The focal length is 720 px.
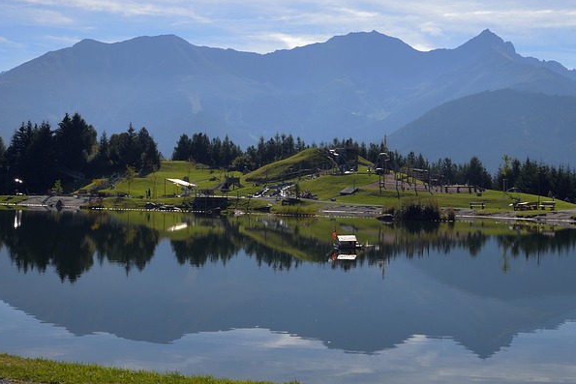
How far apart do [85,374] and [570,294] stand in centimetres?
3813

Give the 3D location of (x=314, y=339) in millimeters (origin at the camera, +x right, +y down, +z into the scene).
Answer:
(1259, 6876, 33757)

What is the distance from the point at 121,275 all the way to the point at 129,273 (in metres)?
1.45

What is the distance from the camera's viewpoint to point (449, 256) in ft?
249

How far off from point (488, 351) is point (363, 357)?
6181 millimetres

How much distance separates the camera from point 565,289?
2074 inches

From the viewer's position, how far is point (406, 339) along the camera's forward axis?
1367 inches

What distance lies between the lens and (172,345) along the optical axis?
32403 mm

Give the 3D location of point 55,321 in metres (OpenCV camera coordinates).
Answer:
(-11.64, 6.53, 37.39)

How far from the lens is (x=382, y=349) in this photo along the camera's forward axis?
105 ft

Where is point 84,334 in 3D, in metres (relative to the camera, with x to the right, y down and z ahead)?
(-9.41, 6.63, 34.51)

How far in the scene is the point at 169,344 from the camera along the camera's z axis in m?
32.6

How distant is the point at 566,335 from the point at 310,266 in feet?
106

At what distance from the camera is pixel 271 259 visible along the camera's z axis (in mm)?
71216

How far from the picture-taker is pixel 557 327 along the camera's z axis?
3900 cm

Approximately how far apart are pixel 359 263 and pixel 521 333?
33.1 m

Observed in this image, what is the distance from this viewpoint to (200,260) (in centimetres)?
6737
